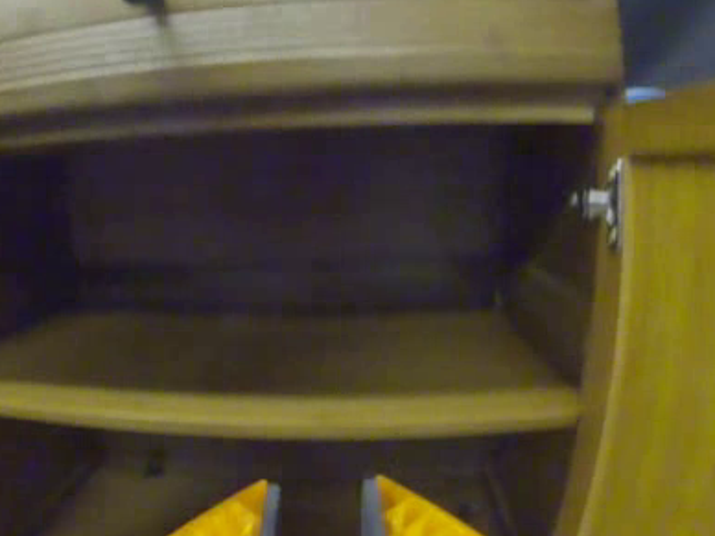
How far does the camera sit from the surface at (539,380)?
40.2cm
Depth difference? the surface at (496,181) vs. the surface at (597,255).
25.3cm
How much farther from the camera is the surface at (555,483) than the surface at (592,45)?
14.4cm
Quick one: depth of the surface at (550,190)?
43.7cm
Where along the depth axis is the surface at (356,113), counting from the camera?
30.0cm
